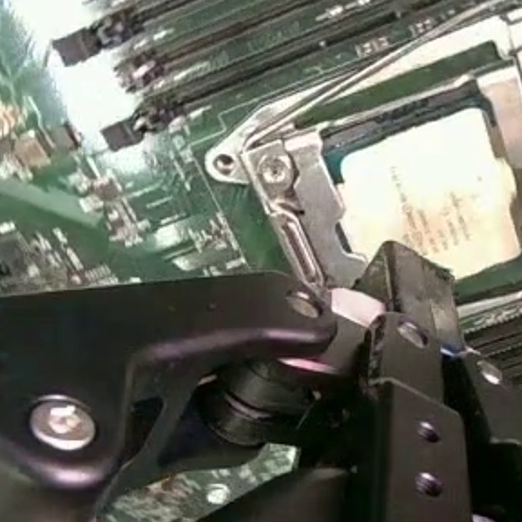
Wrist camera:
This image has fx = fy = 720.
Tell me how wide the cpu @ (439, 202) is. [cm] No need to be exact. 5 cm.
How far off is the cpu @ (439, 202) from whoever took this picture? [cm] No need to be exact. 19 cm.
